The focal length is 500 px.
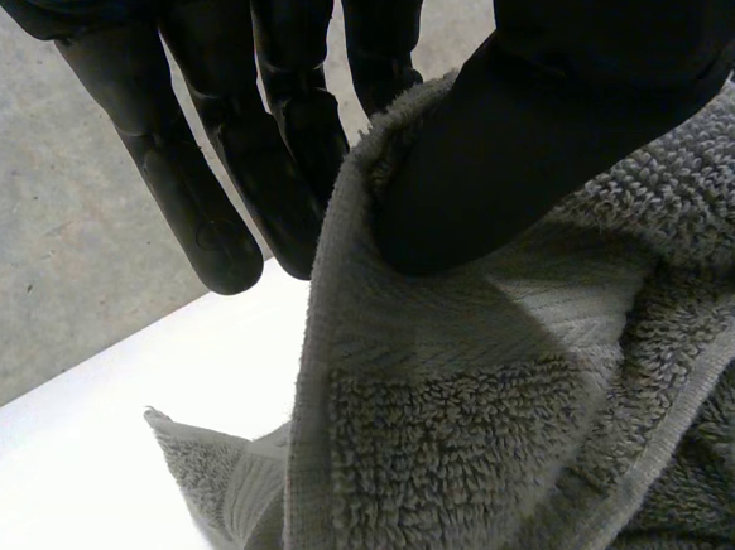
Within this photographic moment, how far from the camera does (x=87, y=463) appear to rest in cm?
35.3

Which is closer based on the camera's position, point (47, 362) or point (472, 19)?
point (47, 362)

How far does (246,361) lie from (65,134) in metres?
0.34

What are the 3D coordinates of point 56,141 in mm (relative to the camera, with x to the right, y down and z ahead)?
(-332, -142, 525)

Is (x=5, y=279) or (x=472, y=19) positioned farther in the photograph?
(x=472, y=19)

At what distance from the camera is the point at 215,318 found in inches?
20.83

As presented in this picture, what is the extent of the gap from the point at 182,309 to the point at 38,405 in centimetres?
17.7

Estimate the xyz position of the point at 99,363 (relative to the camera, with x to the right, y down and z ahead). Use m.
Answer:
(-0.293, 0.097, 0.533)

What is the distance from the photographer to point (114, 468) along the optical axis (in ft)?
1.10

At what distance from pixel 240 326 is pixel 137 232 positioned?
19.7 centimetres

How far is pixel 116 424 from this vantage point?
15.40 inches

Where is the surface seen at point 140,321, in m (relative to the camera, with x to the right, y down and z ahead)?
(-0.271, 0.055, 0.587)

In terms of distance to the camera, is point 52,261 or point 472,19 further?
point 472,19

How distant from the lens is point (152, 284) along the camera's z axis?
590 millimetres

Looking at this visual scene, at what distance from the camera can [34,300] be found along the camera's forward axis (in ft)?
1.75

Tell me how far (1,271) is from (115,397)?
209mm

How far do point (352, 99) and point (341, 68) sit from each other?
0.04 meters

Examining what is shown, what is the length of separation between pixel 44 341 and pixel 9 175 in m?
0.18

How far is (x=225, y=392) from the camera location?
1.244 feet

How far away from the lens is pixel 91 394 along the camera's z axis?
0.46 m

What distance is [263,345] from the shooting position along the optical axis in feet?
1.41
